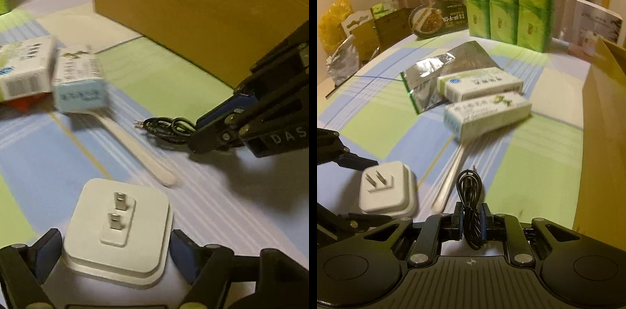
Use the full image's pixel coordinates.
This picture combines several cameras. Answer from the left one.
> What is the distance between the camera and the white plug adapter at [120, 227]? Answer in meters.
0.133 m
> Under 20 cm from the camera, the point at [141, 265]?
yes
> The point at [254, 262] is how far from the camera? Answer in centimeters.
8.7 cm
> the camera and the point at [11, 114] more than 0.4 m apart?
no
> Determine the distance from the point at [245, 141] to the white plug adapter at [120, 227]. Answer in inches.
3.2 in
